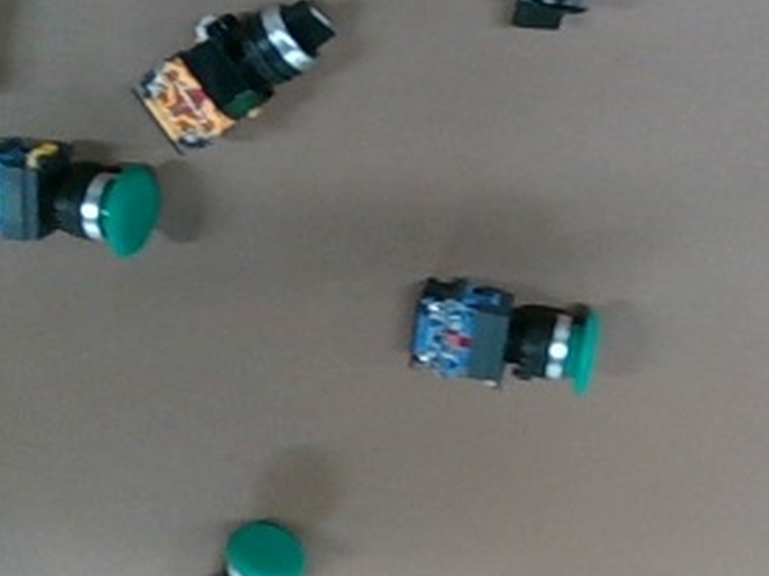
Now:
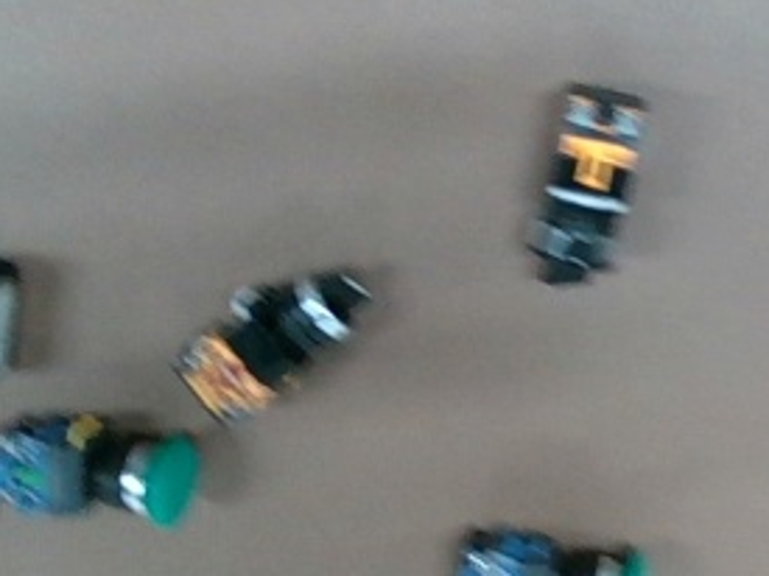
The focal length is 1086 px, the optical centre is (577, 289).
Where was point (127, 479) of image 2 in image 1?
[87, 208]
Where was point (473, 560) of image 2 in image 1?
[431, 308]
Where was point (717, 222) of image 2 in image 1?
out of view
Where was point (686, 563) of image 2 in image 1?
[639, 325]
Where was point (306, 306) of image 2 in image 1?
[272, 36]
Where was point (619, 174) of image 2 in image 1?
out of view
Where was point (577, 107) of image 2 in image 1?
out of view
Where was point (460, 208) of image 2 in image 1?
out of view
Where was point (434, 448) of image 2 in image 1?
[396, 194]
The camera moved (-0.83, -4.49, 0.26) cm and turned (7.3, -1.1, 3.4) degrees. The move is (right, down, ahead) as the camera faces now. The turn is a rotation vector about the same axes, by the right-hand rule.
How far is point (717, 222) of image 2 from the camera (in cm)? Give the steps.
Match in image 1: out of view, so can't triangulate
Estimated depth ≈ 43.7 cm
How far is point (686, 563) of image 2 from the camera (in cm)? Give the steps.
Match in image 1: (639, 325)
Lens distortion: small
With the camera's turn undone = (639, 325) rotated by (-7.3, 1.1, -3.4) degrees = (667, 460)
Disparity in y = 460 - 563 = -103 px
Pixels from centre = 460 - 289 = 171 px
Depth = (focal length * move down - pixels from centre * move ahead) / disparity = (1086 * (-4.49) - 171 * 0.26) / (-103) = (-4876.14 - 44.46) / (-103) = -4920.6 / (-103) = 47.8 cm
